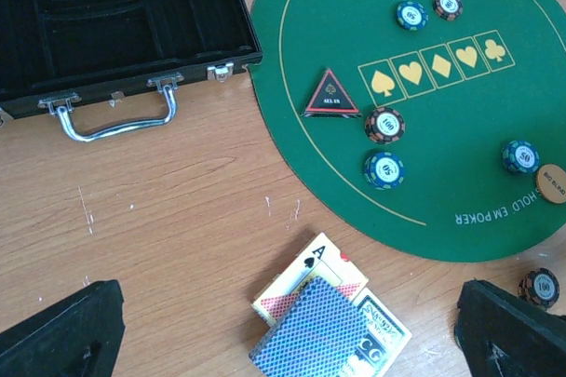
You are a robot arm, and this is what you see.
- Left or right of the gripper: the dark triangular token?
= right
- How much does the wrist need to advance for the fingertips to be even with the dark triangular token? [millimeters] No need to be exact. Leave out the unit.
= 324
